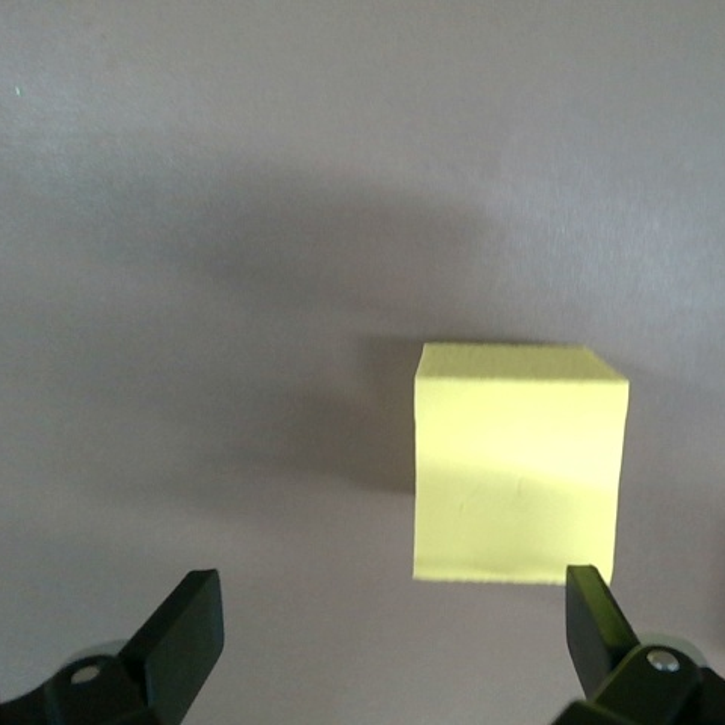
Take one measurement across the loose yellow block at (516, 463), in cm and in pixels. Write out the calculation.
Real size ≈ 5.7 cm
Opposite edges: (415, 461), (620, 467)
Apparent size = √((620 − 415)² + (467 − 461)²) = 205 px
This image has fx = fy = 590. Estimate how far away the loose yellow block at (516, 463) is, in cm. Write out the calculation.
Depth = focal length × real size ÷ apparent size = 590 × 5.7 ÷ 205 = 16.4 cm
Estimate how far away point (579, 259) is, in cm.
21.0
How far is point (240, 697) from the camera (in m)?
0.26
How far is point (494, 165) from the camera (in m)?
0.21
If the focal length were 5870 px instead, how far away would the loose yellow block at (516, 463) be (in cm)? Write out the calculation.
Depth = focal length × real size ÷ apparent size = 5870 × 5.7 ÷ 205 = 163.2 cm
